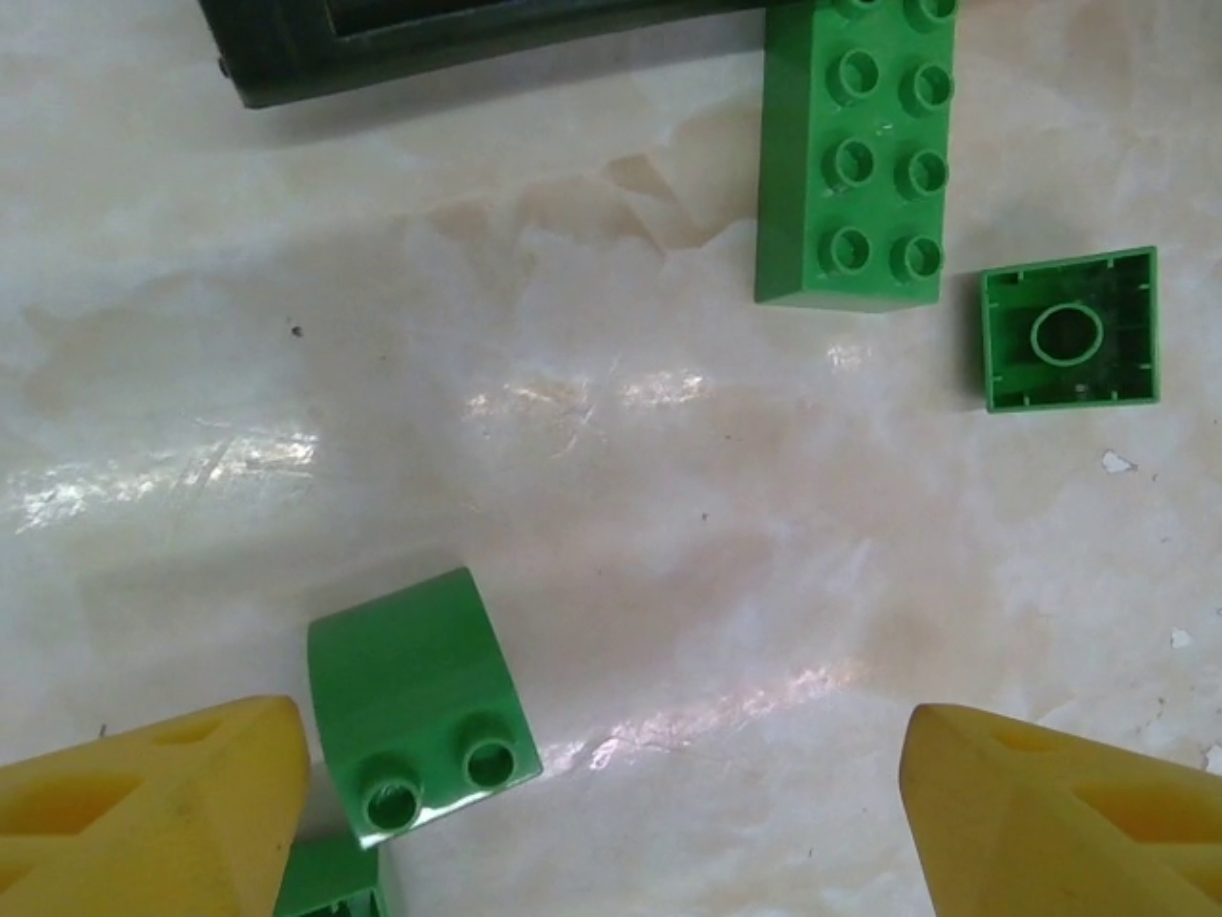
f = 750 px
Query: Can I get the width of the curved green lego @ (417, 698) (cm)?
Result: 3.0
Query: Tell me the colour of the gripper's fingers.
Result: The gripper's fingers are yellow.
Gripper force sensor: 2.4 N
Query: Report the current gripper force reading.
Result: 2.4 N
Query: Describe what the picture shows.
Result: Several green toy bricks lie on a shiny, pale marbled surface between and around two yellow gripper fingers, with part of a dark frame-like object at the top.
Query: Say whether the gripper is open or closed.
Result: The gripper is open.
